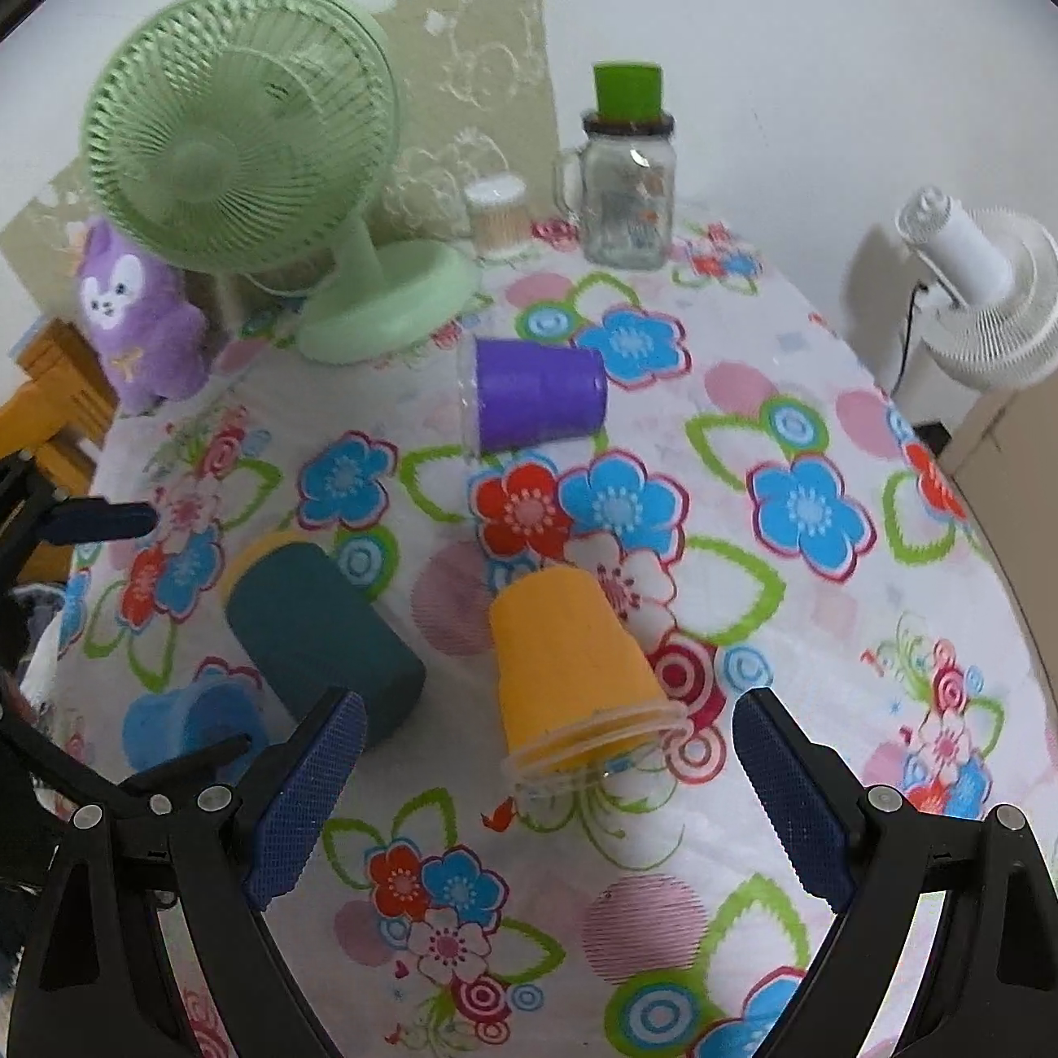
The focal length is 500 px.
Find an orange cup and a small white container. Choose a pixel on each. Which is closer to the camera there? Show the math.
Orange cup: pixel (569, 666), depth ≈ 17.8 cm
Small white container: pixel (499, 216), depth ≈ 36.6 cm
Compare the depths: 17.8 < 36.6
Answer: orange cup
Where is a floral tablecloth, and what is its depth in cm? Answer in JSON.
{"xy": [813, 618], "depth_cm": 23.6}
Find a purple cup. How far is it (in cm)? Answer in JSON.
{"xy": [536, 395], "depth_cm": 25.6}
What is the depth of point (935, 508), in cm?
25.6
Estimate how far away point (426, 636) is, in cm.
25.5
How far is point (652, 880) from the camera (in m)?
0.190
